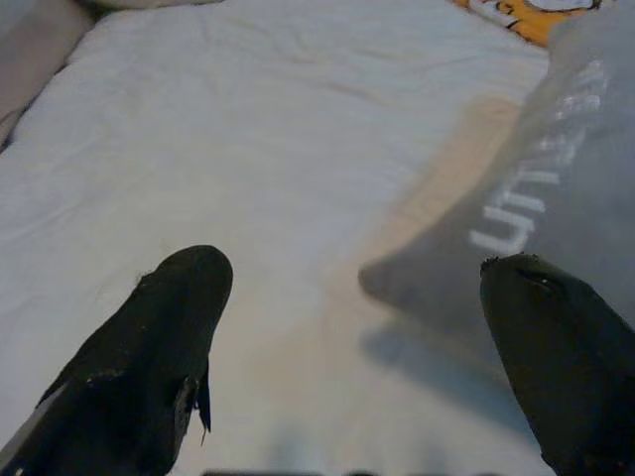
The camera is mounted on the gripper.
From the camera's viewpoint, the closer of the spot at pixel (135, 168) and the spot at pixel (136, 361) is the spot at pixel (136, 361).
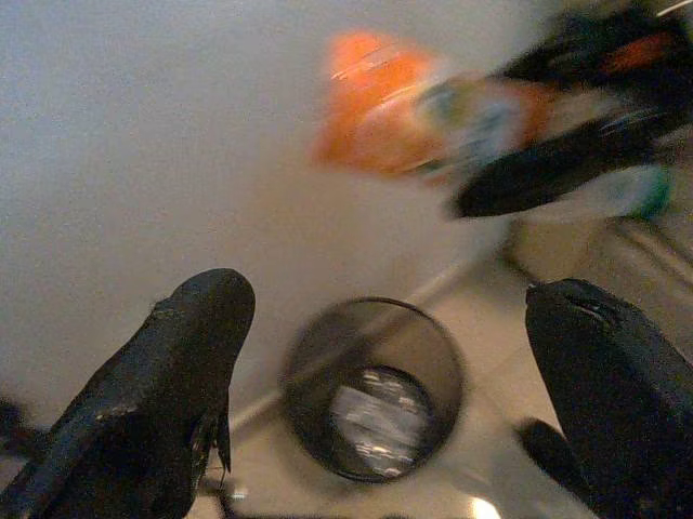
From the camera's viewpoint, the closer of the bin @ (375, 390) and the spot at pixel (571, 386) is the spot at pixel (571, 386).
